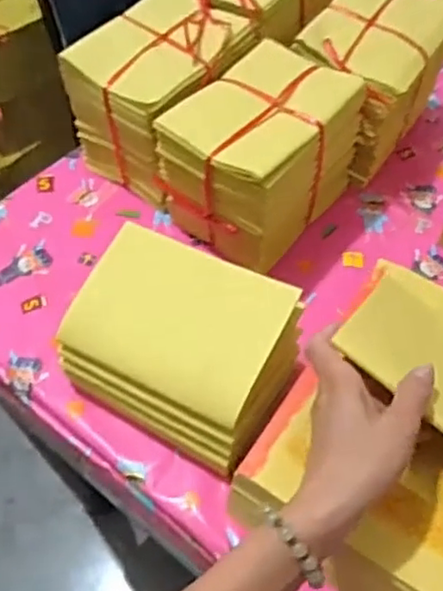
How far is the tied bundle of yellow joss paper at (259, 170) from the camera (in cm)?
60.7
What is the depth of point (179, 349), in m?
0.447
